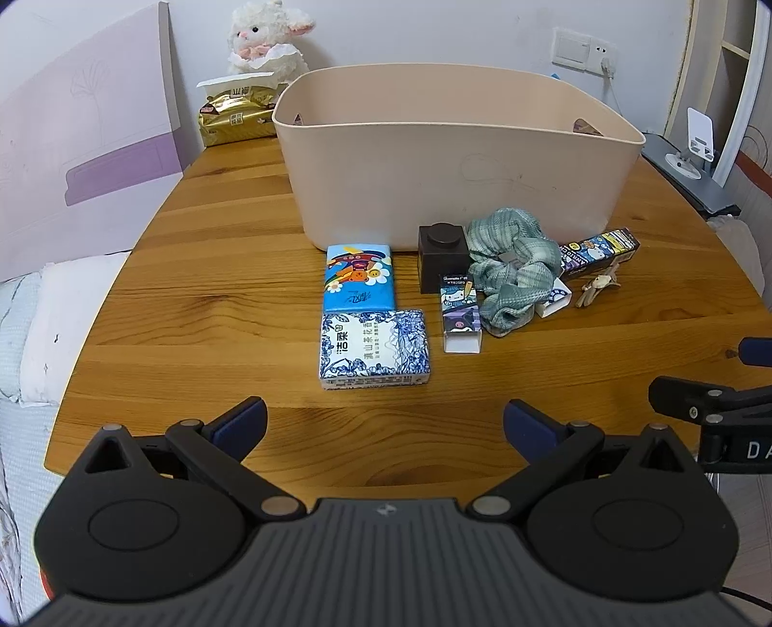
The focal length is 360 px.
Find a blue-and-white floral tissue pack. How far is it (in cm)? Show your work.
Position in the image: (368, 349)
Edges: (320, 351), (427, 347)
Size in pixels = sqrt((427 - 320)^2 + (351 - 347)^2) = 107 px
Physical size ≈ 6.2 cm
Distance from the camera = focal length * physical size / size in pixels = 360 * 6.2 / 107 = 20.9 cm
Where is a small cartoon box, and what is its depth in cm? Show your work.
Position in the image: (357, 275)
Edges: (325, 279), (393, 276)
Size in pixels = sqrt((393 - 325)^2 + (279 - 276)^2) = 68 px
Physical size ≈ 4.6 cm
Distance from the camera = focal length * physical size / size in pixels = 360 * 4.6 / 68 = 24.4 cm
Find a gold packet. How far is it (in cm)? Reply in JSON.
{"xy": [237, 114], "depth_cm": 44.2}
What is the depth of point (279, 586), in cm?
4.0
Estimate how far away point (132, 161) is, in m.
0.566
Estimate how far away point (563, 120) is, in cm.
32.8
